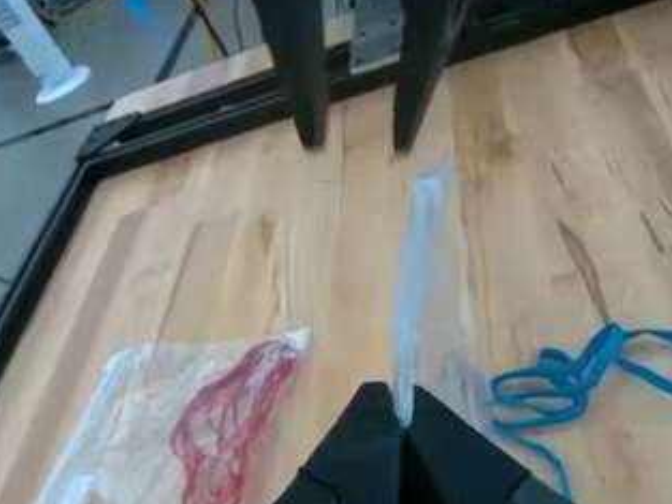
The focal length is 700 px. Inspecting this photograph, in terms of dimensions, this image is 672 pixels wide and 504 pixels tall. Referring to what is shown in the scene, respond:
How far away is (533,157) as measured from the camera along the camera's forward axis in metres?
0.47

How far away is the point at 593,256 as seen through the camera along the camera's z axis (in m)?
0.39

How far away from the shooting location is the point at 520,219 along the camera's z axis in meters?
0.43

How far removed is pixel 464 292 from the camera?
404mm

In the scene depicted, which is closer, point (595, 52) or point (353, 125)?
point (595, 52)

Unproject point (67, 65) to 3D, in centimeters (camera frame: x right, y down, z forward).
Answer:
(-133.0, -92.0, 350.3)

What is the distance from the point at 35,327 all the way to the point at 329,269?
0.26 metres

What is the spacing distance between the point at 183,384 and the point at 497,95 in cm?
31.8

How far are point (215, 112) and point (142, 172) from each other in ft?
0.30

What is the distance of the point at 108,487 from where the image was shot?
15.46 inches

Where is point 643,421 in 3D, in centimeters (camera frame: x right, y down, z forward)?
(13.7, 7.6, 30.5)

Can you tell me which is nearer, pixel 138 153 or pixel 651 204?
pixel 651 204

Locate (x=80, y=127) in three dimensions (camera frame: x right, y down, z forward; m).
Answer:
(-1.118, -0.541, 3.079)

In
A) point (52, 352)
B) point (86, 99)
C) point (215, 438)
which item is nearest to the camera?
point (215, 438)

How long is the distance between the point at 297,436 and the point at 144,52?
11.295ft

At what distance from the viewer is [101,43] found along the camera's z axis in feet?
12.77

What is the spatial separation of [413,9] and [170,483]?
0.952 ft

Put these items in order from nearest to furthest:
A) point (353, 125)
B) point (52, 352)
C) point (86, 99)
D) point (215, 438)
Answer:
point (215, 438) → point (52, 352) → point (353, 125) → point (86, 99)

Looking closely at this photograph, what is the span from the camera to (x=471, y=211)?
45.6cm

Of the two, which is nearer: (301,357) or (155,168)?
(301,357)

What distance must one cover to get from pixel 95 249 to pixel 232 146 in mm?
154

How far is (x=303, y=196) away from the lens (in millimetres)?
543

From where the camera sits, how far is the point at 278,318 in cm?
45.1
